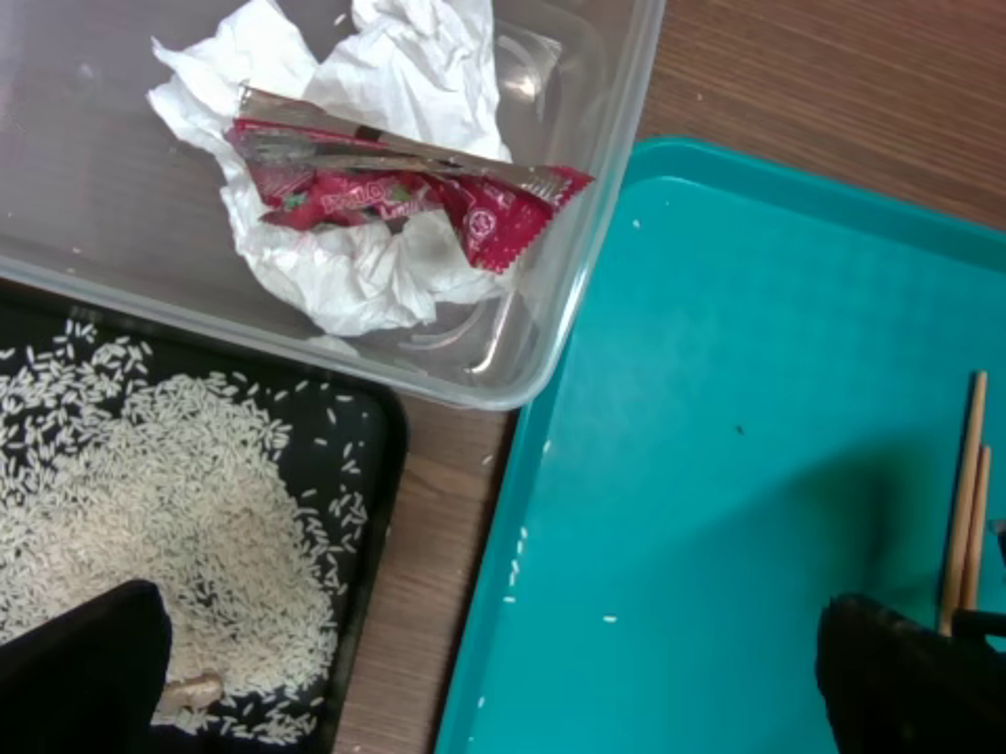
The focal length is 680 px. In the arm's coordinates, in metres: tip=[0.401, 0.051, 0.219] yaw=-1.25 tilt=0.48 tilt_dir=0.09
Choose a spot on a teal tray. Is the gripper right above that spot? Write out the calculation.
Teal tray: at (730, 480)
Where the gripper would land: (437, 457)
Error right in the image ≈ 0.142 m
Error up in the image ≈ -0.011 m
Image right, in the arm's axes = (cos(yaw), sin(yaw)) = (cos(-1.25), sin(-1.25)) = (0.315, -0.949)
Image up, in the arm's axes = (-sin(yaw), cos(yaw)) = (0.949, 0.315)
Move = error right × image right + error up × image up = 0.142 × (0.315, -0.949) + (-0.011) × (0.949, 0.315) = (0.034, -0.138) m
Goal = tip + move = (0.401, 0.051) + (0.034, -0.138) = (0.435, -0.087) m
Length of the move = √(0.034² + (-0.138)²) = 0.142 m
Lined up (within 0.02 m)? 0.142 ≥ 0.02, so no
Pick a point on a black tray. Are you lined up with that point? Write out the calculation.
Black tray: at (22, 313)
Where the gripper would land: (437, 457)
Error right in the image ≈ -0.181 m
Error up in the image ≈ 0.063 m
Image right, in the arm's axes = (cos(yaw), sin(yaw)) = (cos(-1.25), sin(-1.25)) = (0.315, -0.949)
Image up, in the arm's axes = (-sin(yaw), cos(yaw)) = (0.949, 0.315)
Move = error right × image right + error up × image up = -0.181 × (0.315, -0.949) + 0.063 × (0.949, 0.315) = (0.003, 0.192) m
Goal = tip + move = (0.401, 0.051) + (0.003, 0.192) = (0.404, 0.243) m
Length of the move = √(0.003² + 0.192²) = 0.192 m
Lined up (within 0.02 m)? 0.192 ≥ 0.02, so no
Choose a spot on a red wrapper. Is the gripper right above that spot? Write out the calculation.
Red wrapper: at (342, 174)
Where the gripper would land: (437, 457)
Error right in the image ≈ -0.038 m
Error up in the image ≈ 0.111 m
Image right, in the arm's axes = (cos(yaw), sin(yaw)) = (cos(-1.25), sin(-1.25)) = (0.315, -0.949)
Image up, in the arm's axes = (-sin(yaw), cos(yaw)) = (0.949, 0.315)
Move = error right × image right + error up × image up = -0.038 × (0.315, -0.949) + 0.111 × (0.949, 0.315) = (0.093, 0.071) m
Goal = tip + move = (0.401, 0.051) + (0.093, 0.071) = (0.494, 0.122) m
Length of the move = √(0.093² + 0.071²) = 0.117 m
Lined up (within 0.02 m)? 0.117 ≥ 0.02, so no
